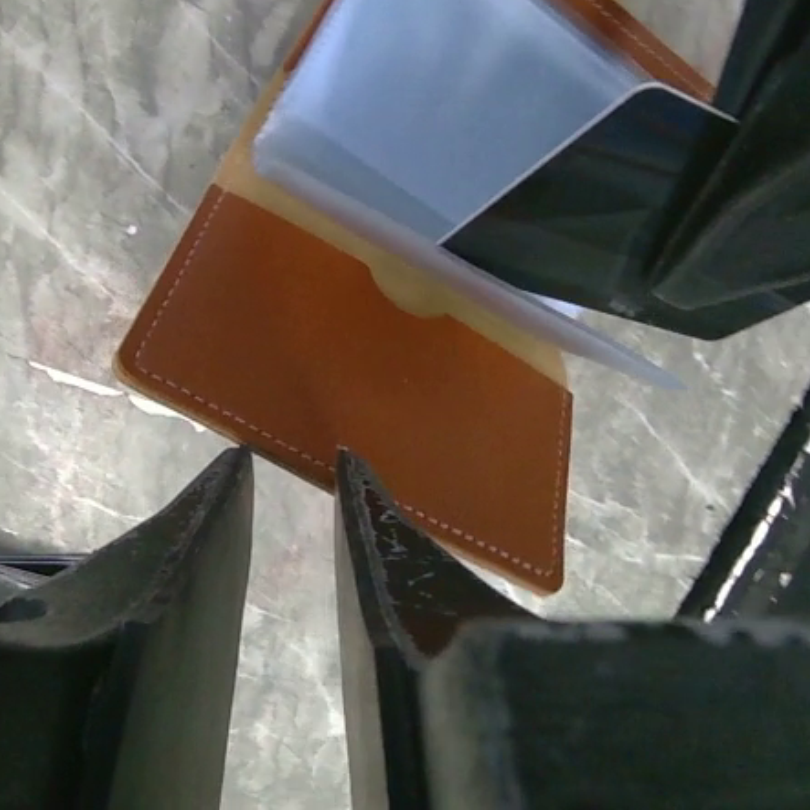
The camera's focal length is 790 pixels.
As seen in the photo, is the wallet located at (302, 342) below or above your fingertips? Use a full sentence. The wallet located at (302, 342) appears above the fingertips in the photo.
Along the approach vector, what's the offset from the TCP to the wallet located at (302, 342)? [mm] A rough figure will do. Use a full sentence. In the gripper's forward direction, the gap from the tips to the wallet located at (302, 342) measures 26 mm.
